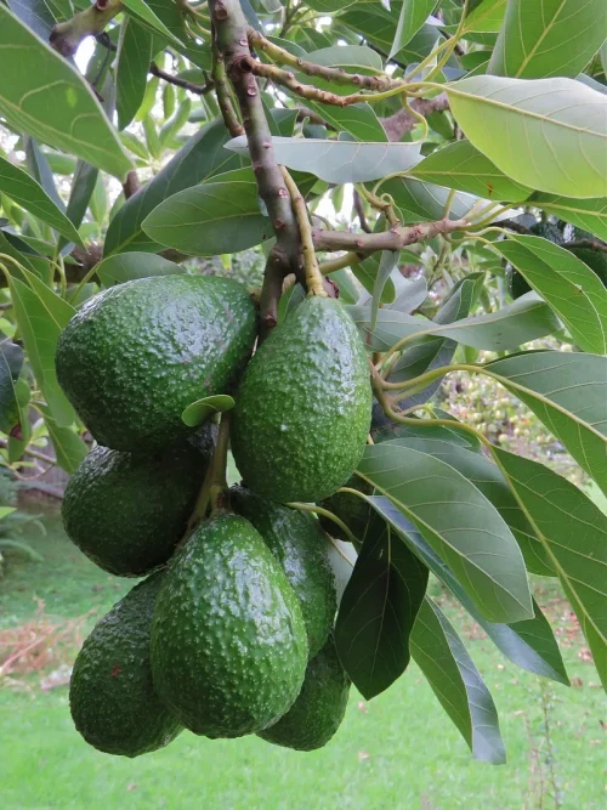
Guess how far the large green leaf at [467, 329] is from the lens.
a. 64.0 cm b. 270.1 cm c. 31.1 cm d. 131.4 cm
a
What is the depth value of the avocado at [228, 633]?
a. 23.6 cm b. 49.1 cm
b
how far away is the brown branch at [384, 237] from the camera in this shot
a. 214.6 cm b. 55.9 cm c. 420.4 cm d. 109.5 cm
b
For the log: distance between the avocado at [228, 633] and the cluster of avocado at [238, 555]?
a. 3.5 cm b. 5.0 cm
a
